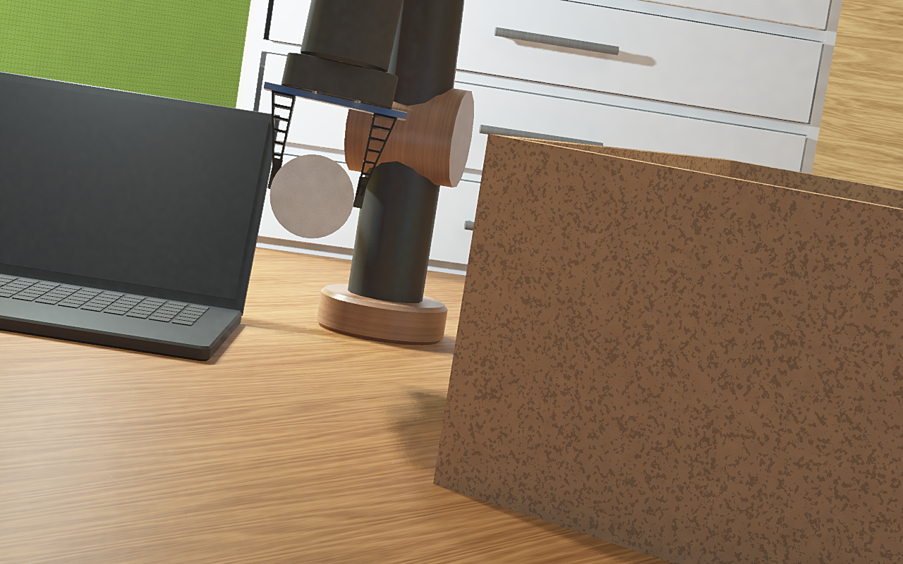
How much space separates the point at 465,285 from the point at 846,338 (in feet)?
0.83

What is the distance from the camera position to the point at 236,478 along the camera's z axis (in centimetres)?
107.7

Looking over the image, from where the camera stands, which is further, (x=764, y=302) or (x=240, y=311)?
(x=240, y=311)

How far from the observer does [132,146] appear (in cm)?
168.3

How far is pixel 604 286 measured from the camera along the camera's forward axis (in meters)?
1.06

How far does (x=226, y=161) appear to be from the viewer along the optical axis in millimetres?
1684

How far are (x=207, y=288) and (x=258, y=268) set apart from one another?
0.40m

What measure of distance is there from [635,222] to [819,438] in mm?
165

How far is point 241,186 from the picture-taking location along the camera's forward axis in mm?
1677

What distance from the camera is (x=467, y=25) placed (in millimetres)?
2228

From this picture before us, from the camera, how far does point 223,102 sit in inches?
176.39

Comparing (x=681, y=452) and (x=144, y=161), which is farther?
(x=144, y=161)

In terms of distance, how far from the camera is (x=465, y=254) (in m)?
2.27

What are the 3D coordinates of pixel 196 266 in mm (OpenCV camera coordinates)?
(-229, -14, 1648)

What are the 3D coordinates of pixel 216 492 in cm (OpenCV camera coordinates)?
(-13.3, 11.9, 103.7)

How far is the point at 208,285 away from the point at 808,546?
2.577ft

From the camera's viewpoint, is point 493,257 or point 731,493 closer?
point 731,493
